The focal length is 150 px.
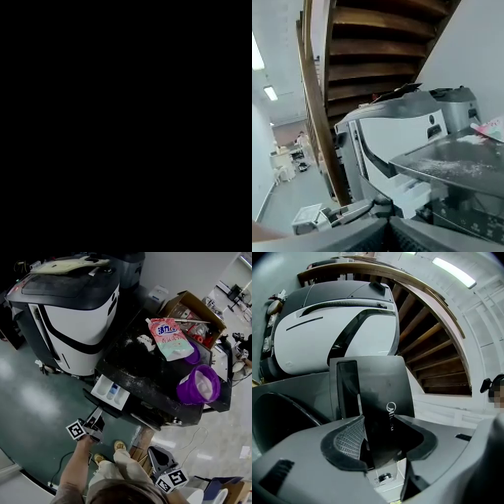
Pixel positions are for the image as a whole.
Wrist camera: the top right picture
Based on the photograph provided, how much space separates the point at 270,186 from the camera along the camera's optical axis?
275.0 cm

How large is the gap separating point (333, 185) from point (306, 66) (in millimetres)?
1364

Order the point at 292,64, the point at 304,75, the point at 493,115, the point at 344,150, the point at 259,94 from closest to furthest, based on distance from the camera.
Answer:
the point at 344,150 → the point at 493,115 → the point at 304,75 → the point at 292,64 → the point at 259,94

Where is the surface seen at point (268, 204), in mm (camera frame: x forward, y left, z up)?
(2236, 1963, -1319)

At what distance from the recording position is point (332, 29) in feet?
3.612

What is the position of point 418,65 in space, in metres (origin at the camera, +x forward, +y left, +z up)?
(1.881, -0.501, 0.784)

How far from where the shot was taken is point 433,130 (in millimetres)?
790

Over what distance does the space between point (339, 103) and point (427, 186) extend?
1.716 metres

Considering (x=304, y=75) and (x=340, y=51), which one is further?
(x=304, y=75)

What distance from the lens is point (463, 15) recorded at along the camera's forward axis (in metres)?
1.235

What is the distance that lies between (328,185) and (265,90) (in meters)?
2.647

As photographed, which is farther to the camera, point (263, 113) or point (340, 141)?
point (263, 113)

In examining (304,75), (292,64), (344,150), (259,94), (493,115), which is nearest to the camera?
(344,150)

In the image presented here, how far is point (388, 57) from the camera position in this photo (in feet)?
5.363

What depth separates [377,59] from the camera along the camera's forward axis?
5.264ft

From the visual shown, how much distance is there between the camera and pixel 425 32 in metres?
1.481

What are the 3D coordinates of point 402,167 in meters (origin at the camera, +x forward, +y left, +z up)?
(0.399, -0.067, -0.111)

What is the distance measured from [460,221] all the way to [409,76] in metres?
1.980

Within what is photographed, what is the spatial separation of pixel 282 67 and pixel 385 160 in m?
3.284

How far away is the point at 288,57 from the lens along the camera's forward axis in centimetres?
267.7

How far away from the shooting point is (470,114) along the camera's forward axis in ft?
3.901

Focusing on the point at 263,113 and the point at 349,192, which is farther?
the point at 263,113

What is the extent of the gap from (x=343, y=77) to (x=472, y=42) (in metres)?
1.287
